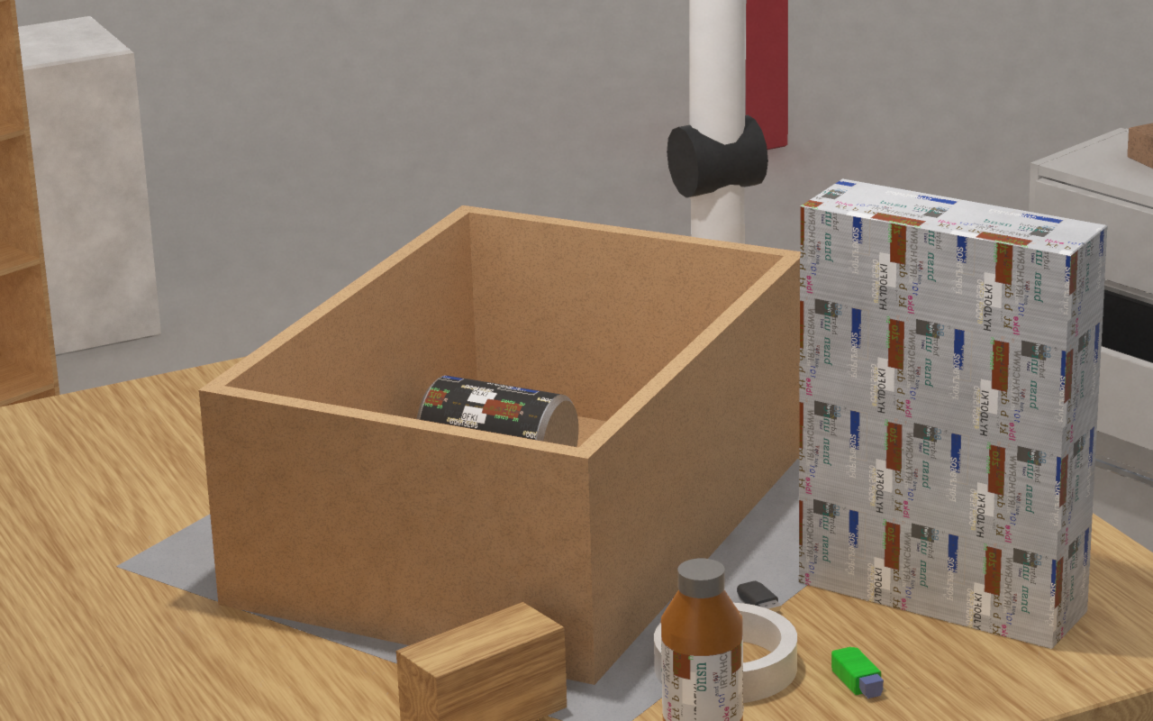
- depth from camera for the block at x=485, y=670
(Unit: m) No need to be exact. Answer in a sentence.
- The image puts the block at x=485, y=670 at a depth of 1.8 m.
- does the camera sit more than 3 m from the plug at x=758, y=596
Reply YES or NO.
- NO.
- I want to know how far the spot at pixel x=568, y=276 is from the camera. (Unit: m) No need to be exact. Answer in a sentence.
- The spot at pixel x=568, y=276 has a depth from the camera of 2.2 m.
- Checking: how far is the box at x=949, y=406 from my camera right now? (Unit: m) No need to be exact. Answer in a sentence.
- The distance between the lens and the box at x=949, y=406 is 1.8 m.
- If I drew a straight line from the spot at pixel x=576, y=437 to the spot at pixel x=808, y=250, how long would it be? (Unit: m) No need to be exact. Answer in a sentence.
- Measured in 3D, the distance from the spot at pixel x=576, y=437 to the spot at pixel x=808, y=250 is 0.3 m.
